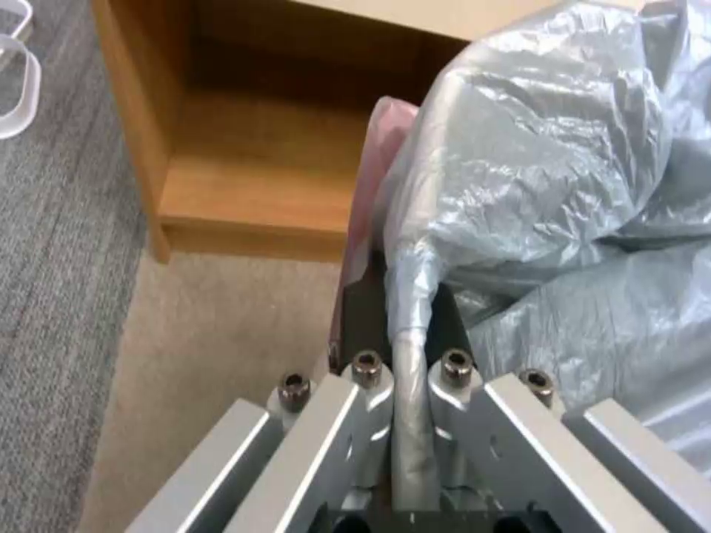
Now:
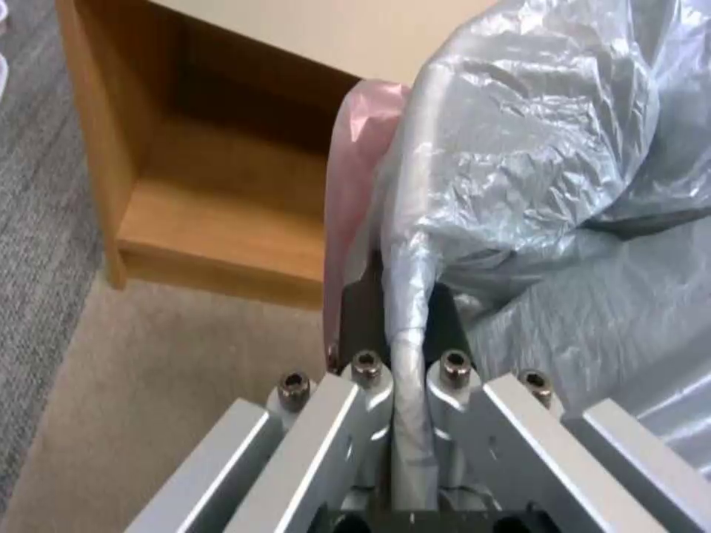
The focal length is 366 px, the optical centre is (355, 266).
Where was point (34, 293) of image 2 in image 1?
[91, 275]
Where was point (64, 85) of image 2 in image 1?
[91, 76]
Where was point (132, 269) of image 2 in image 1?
[174, 242]
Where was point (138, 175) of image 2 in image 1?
[172, 152]
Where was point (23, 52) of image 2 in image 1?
[51, 49]
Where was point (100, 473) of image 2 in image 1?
[167, 427]
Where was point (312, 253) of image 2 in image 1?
[341, 207]
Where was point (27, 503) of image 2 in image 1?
[110, 456]
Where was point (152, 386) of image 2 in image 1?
[203, 348]
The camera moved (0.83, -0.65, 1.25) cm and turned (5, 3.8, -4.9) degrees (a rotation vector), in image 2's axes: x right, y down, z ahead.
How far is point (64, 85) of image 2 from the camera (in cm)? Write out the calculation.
Match in image 1: (91, 76)
Lens distortion: small, but non-square pixels can throw off triangulation
Estimated depth: about 56.5 cm
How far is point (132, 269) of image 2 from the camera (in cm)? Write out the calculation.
Match in image 1: (174, 242)
Lens distortion: small
With the camera's turn undone = (174, 242) rotated by (-5, -3.8, 4.9) degrees = (145, 257)
Shift in x = 145 - 132 = 13 px
Pixels from centre = 145 - 355 = -210 px
Depth = (focal length * move right - pixels from centre * move ahead) / shift = (366 * 0.83 - (-210) * 1.25) / 13 = (303.78 - (-262.5)) / 13 = 566.28 / 13 = 43.6 cm
